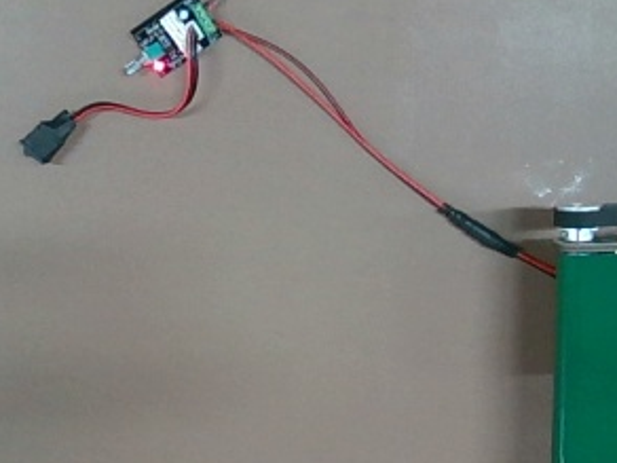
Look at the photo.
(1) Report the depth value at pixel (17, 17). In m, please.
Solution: Around 0.532 meters.
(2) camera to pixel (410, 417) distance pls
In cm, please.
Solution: Roughly 57.8 centimeters from the viewpoint.
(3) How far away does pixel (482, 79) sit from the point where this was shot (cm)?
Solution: Close to 54.3 centimeters.
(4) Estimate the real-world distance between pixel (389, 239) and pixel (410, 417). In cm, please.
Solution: I get 12.9 centimeters.
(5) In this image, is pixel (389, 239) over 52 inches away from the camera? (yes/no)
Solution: No.
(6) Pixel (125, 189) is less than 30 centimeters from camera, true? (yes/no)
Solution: No.
